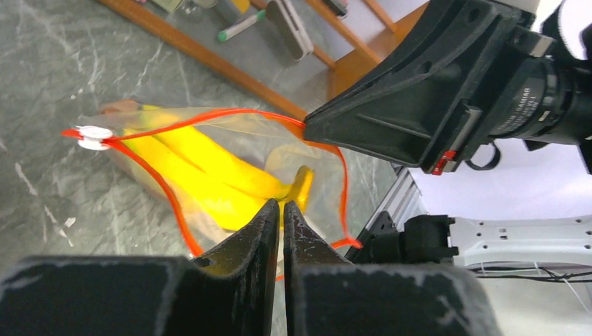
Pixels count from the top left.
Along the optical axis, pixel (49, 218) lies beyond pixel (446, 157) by 62mm.
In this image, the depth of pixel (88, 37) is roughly 324mm.
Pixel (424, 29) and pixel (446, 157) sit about 79mm from each other.
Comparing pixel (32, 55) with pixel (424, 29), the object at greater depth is pixel (32, 55).
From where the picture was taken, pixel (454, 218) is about 464mm away.
